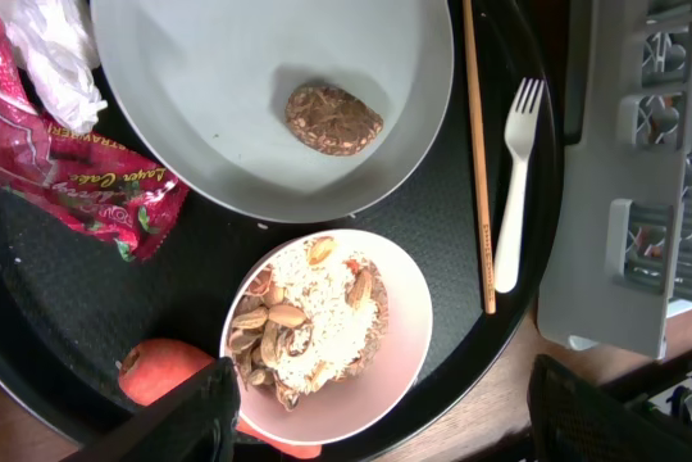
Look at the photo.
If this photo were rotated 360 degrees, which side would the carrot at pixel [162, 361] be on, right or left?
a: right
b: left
b
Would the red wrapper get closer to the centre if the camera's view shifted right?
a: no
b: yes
a
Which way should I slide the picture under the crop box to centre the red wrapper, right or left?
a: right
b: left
a
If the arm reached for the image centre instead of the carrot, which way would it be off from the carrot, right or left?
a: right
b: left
a
